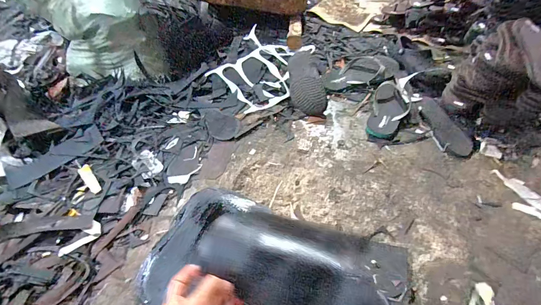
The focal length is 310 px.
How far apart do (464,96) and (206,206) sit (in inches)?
30.89

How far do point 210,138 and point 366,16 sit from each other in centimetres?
91.9

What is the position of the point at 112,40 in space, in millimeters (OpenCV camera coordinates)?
(-504, -358, 979)

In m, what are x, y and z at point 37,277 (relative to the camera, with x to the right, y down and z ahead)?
(-0.515, 0.277, 0.678)

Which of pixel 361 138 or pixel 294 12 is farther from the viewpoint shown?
pixel 294 12

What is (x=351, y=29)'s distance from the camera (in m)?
1.279

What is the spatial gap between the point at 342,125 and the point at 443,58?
1.867 ft

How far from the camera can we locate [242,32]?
3.855ft

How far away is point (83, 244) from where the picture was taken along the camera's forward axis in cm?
73.4

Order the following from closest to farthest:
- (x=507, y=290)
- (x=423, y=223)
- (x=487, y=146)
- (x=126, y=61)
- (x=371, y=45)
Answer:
(x=507, y=290) → (x=423, y=223) → (x=487, y=146) → (x=126, y=61) → (x=371, y=45)

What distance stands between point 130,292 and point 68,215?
0.287 m

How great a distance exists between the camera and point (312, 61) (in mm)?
1007

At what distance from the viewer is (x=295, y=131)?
90.7 centimetres

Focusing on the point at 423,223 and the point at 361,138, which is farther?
the point at 361,138

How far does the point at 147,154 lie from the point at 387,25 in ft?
3.493

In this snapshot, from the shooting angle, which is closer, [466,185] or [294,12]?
[466,185]

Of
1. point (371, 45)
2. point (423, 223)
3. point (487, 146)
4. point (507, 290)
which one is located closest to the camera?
point (507, 290)

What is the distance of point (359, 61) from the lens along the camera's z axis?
1069 mm

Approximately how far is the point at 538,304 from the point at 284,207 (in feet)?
1.749

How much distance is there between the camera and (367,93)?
98.8 centimetres

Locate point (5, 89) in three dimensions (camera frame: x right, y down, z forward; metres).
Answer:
(-0.914, -0.217, 1.060)

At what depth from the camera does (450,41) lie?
3.784 feet

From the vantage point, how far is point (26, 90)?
1.067m
